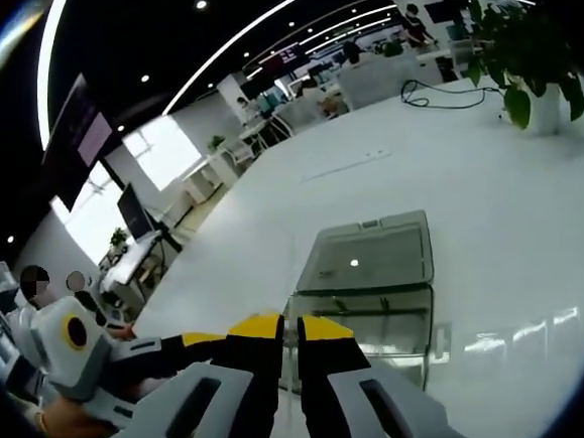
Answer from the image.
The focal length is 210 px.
how far behind the spot at pixel (363, 159), depth-wise, is the spot at pixel (320, 55) (meters)? Reply in plain English.
Depth difference is 4.269 m.

For this image, determine the depth of the spot at pixel (284, 221). [meters] Reply in plain English.
The depth is 0.487 m.

Compute the depth difference, the spot at pixel (179, 259) minus the spot at pixel (276, 290). [meters] Reply in plain English.
0.366 m.

Pick the nearer of the spot at pixel (156, 144) and the spot at pixel (294, 50). Reply in plain English.
Looks like the spot at pixel (294, 50).

how far between the spot at pixel (320, 55) and the spot at pixel (179, 259)
[meters] Reply in plain English.
That's roughly 6.445 m.

